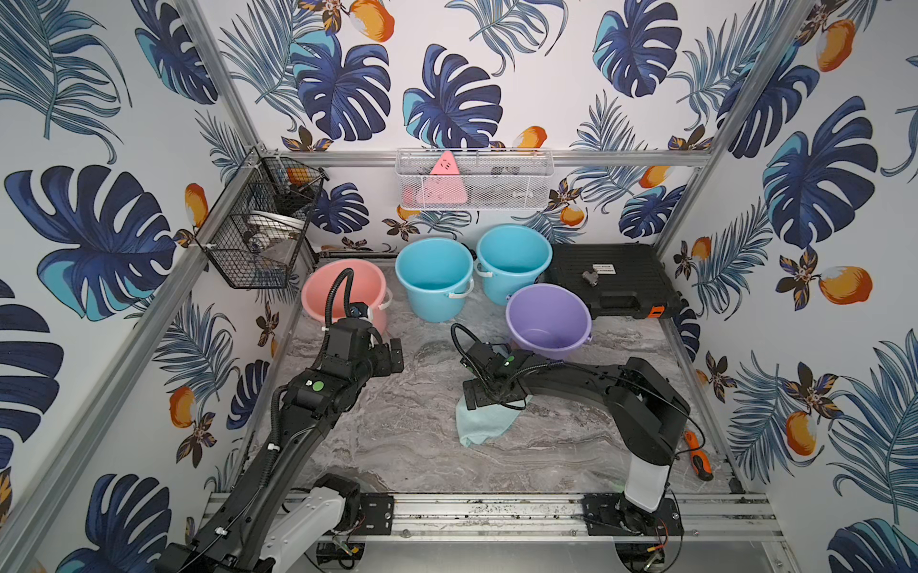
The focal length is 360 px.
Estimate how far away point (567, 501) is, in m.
0.791
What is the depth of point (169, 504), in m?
0.666
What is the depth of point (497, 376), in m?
0.663
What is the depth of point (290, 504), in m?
0.556
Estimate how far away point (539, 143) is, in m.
0.935
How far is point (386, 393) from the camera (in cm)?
94.1
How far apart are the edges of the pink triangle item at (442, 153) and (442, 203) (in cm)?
12.5
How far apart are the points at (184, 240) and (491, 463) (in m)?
0.806
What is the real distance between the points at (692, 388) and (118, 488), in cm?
124.2
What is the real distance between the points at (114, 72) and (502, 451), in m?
1.011
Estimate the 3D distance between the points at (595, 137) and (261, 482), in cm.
100.0
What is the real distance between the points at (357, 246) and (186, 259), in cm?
62.1
